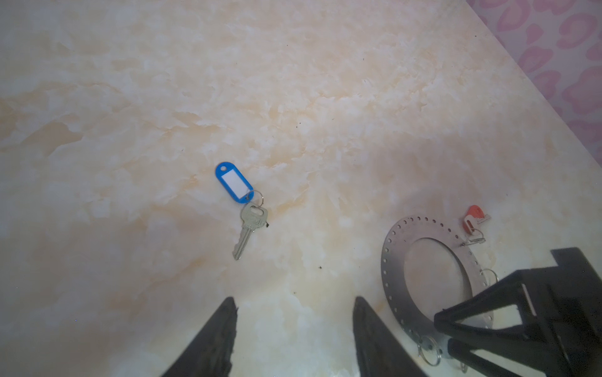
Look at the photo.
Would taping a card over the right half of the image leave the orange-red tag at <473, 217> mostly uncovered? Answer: no
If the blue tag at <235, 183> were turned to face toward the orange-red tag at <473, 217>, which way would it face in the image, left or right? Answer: right
